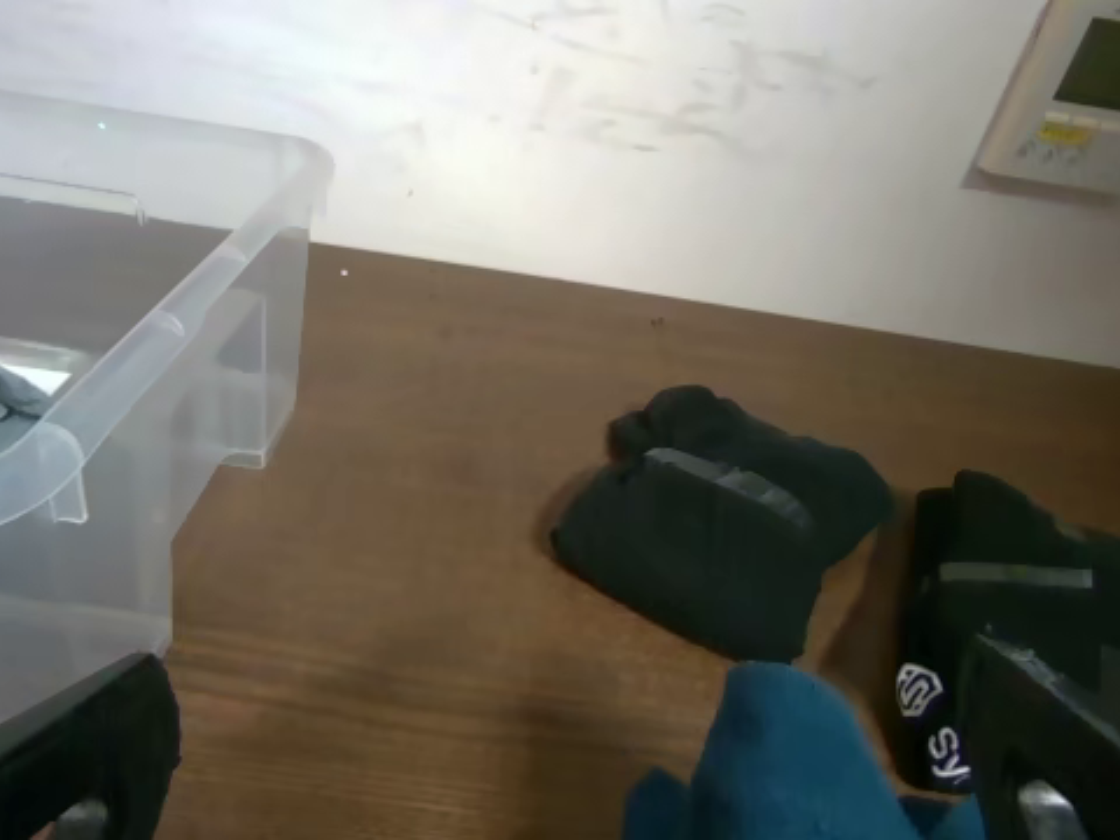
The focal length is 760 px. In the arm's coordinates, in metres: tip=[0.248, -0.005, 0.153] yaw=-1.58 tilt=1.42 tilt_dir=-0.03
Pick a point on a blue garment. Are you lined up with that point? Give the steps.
Blue garment: at (787, 780)
Where the gripper would land, going straight down: below the image
Error right in the image ≈ 0.062 m
Error up in the image ≈ 0.030 m
Image right, in the arm's axes = (cos(yaw), sin(yaw)) = (cos(-1.58), sin(-1.58)) = (-0.009, -1.000)
Image up, in the arm's axes = (-sin(yaw), cos(yaw)) = (1.000, -0.009)
Move = error right × image right + error up × image up = 0.062 × (-0.009, -1.000) + 0.030 × (1.000, -0.009) = (0.029, -0.062) m
New position = tip + move = (0.248, -0.005) + (0.029, -0.062) = (0.277, -0.067) m
Distance to move = √(0.029² + (-0.062)²) = 0.068 m
Lined up (within 0.02 m)? 0.068 ≥ 0.02, so no
